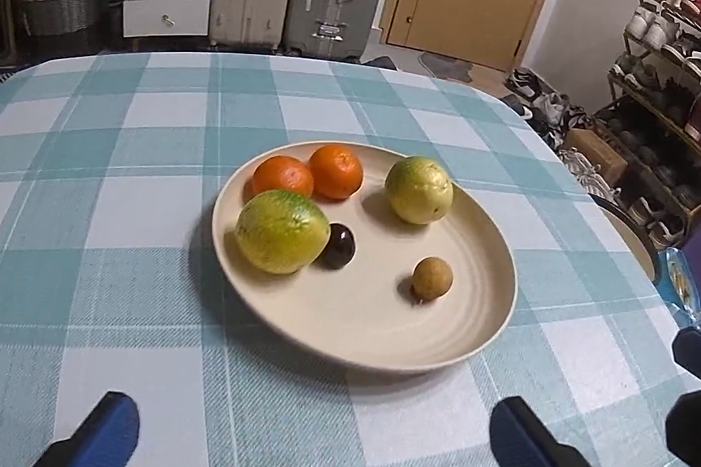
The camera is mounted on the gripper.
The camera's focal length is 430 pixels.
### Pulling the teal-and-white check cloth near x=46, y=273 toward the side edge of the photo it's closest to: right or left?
Left.

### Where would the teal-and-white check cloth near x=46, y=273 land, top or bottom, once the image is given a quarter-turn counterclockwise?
Bottom.

